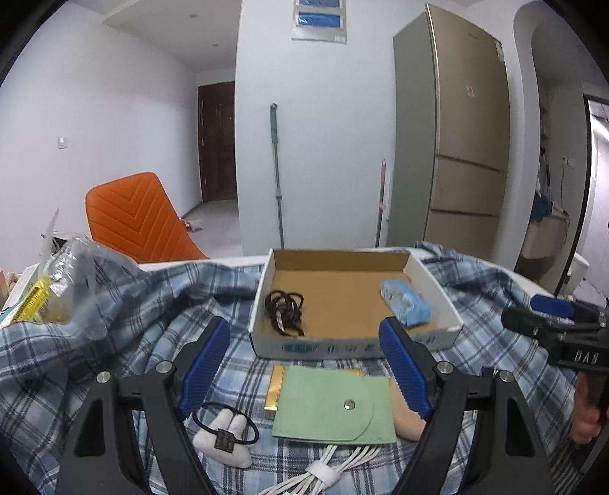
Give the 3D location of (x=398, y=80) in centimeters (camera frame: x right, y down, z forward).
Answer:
(55.3, -104.2, 100.4)

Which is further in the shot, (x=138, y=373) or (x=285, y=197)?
(x=285, y=197)

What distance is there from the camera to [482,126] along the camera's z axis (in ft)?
2.393

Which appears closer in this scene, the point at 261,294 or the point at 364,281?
the point at 261,294

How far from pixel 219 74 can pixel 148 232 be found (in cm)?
373.1

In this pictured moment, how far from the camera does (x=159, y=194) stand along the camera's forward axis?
0.757m

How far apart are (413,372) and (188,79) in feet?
13.798

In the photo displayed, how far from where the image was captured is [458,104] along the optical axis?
0.695 meters

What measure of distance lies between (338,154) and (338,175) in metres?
0.132

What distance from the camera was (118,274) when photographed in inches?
8.93

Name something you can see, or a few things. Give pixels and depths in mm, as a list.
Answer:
- green pouch (335, 406): 154 mm

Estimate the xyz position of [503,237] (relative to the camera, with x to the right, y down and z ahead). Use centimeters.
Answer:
(130.0, -12.5, 111.0)

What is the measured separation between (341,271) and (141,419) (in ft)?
1.154

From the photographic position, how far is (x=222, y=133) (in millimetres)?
3322

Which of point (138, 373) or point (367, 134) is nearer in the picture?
point (138, 373)

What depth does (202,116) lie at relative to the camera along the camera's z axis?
3162mm

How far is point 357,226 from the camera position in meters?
1.476

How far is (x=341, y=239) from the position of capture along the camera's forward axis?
1508 mm
